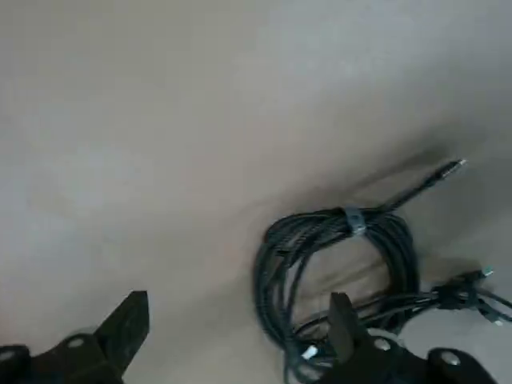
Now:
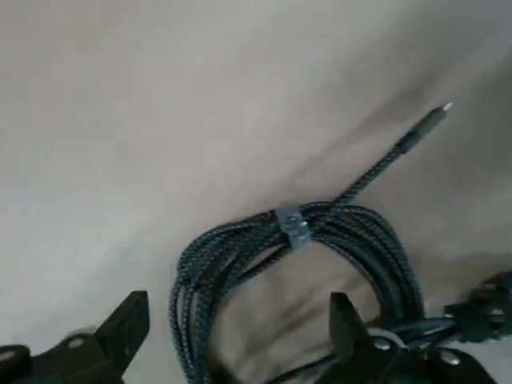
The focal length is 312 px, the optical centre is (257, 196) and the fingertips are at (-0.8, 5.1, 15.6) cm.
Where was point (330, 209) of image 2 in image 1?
[376, 214]
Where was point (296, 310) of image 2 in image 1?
[337, 277]
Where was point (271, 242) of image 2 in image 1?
[333, 229]
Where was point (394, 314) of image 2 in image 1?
[401, 287]
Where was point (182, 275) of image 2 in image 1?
[269, 241]
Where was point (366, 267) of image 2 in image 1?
[388, 255]
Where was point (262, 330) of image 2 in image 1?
[310, 287]
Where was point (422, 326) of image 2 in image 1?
[416, 297]
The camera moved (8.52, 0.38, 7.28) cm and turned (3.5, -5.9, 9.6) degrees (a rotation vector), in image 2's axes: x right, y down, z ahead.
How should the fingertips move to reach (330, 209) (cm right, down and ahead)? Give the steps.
Match in image 1: (376, 214)
Lens distortion: small
Without the rotation = (376, 214) rotated by (-3.5, 5.9, -9.6) degrees = (418, 210)
Parallax in x = 418 - 330 = 88 px
Pixels from centre = 418 - 257 = 161 px
Depth = (focal length * move right - pixels from centre * move ahead) / parallax = (312 * 8.52 - 161 * 7.28) / 88 = (2658.24 - 1172.08) / 88 = 1486.16 / 88 = 16.9 cm
Right of the camera = (x - centre x) * depth / focal length = (330 - 257) * 16.9 / 312 = 4.0 cm
Down from the camera = (y - centre y) * depth / focal length = (209 - 196) * 16.9 / 312 = 0.7 cm
From the fingertips = (right, down, depth) - fingertips = (4.0, 0.7, 16.9) - (-0.8, 5.1, 15.6) = (4.8, -4.4, 1.3) cm
If I closed now, would that point be between the fingertips? no
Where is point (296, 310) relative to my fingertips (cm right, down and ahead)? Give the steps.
Match in image 1: (337, 277)
Lens distortion: small
Without the rotation = (337, 277) rotated by (-3.5, 5.9, -9.6) degrees = (389, 283)
Parallax in x = 389 - 296 = 93 px
Pixels from centre = 389 - 257 = 132 px
Depth = (focal length * move right - pixels from centre * move ahead) / parallax = (312 * 8.52 - 132 * 7.28) / 93 = (2658.24 - 960.96) / 93 = 1697.28 / 93 = 18.3 cm
Right of the camera = (x - centre x) * depth / focal length = (296 - 257) * 18.3 / 312 = 2.3 cm
Down from the camera = (y - centre y) * depth / focal length = (310 - 196) * 18.3 / 312 = 6.7 cm
From the fingertips = (right, down, depth) - fingertips = (2.3, 6.7, 18.3) - (-0.8, 5.1, 15.6) = (3.1, 1.6, 2.7) cm
If I closed now, would that point be between the fingertips? no
